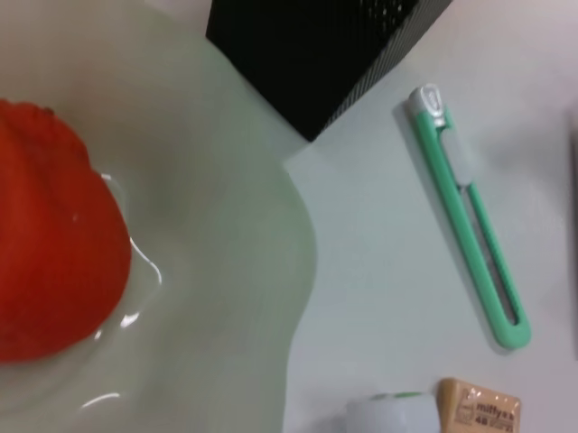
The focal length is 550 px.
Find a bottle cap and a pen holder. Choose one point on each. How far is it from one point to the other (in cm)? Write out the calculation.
Bottle cap: at (388, 413), depth ≈ 19.5 cm
Pen holder: at (316, 54), depth ≈ 21.0 cm
Offset across the image ≈ 13.4 cm
Depth offset = 21.0 − 19.5 = 1.5 cm
Straight-line distance = √(offset across the image² + depth offset²) = √(13.4² + 1.5²) = 13.5 cm
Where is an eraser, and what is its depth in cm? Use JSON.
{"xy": [479, 408], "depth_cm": 22.9}
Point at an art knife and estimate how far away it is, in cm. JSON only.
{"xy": [470, 216], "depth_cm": 26.4}
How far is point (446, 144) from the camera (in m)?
0.27
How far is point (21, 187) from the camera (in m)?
0.15
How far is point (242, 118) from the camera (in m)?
0.22
